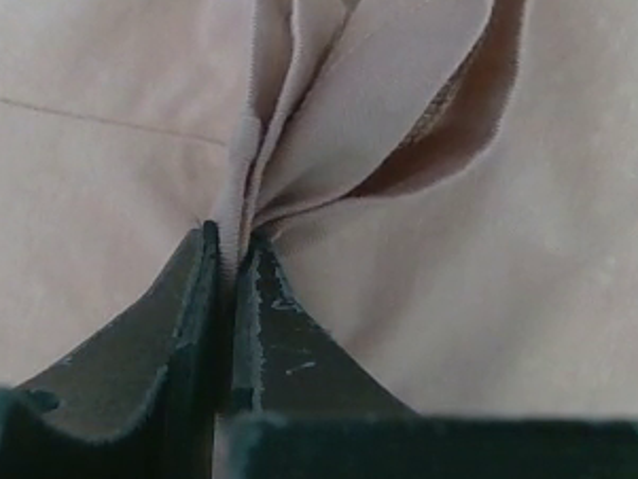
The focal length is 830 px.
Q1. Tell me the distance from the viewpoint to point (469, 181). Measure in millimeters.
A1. 200

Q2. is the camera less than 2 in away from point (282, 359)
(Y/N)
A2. N

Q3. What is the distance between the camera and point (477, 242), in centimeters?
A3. 20.3

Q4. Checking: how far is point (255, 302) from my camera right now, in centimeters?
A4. 10.9

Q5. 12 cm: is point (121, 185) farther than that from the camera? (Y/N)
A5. Y

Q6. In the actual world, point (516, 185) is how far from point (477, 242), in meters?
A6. 0.017

